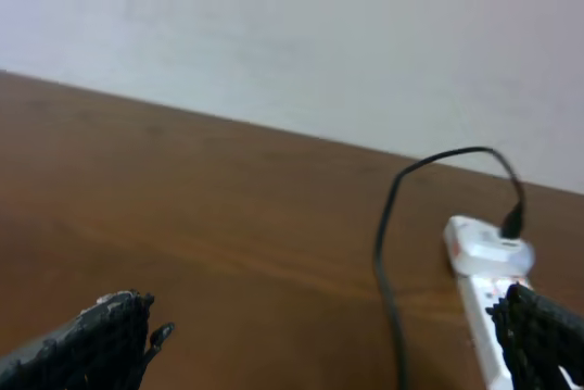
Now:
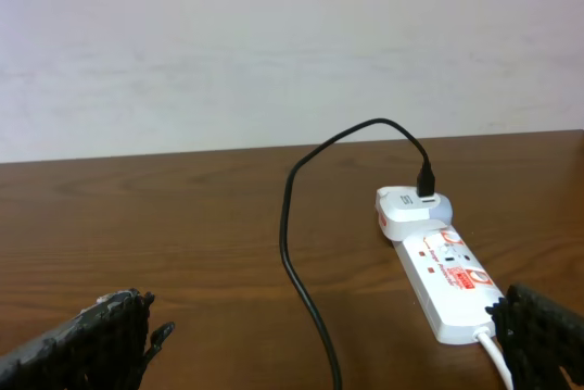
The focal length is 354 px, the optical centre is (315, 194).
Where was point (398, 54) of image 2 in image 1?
[506, 86]
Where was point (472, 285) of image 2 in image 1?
hidden
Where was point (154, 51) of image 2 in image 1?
[268, 23]
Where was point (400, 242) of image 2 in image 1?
[466, 277]
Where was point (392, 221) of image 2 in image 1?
[466, 253]
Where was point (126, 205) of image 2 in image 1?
[204, 160]
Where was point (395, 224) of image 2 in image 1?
[468, 257]
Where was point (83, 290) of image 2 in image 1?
[153, 228]
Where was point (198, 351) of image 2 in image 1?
[247, 319]
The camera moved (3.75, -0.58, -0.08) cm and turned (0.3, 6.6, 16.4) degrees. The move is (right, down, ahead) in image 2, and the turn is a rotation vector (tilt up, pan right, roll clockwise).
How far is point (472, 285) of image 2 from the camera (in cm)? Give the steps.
Match in image 1: hidden, so can't triangulate
Depth ≈ 29.1 cm
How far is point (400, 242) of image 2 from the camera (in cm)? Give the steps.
Match in image 1: (466, 277)
Lens distortion: small
With the camera's turn undone = (466, 277) rotated by (-0.3, -6.6, -16.4) degrees = (437, 237)
Parallax in x = 437 - 400 = 37 px
Pixels from centre = 437 - 315 = 122 px
Depth = (focal length · move right - pixels from centre · move ahead) / parallax = (354 · 3.75 - 122 · (-0.08)) / 37 = (1327.5 - (-9.76)) / 37 = 1337.26 / 37 = 36.1 cm
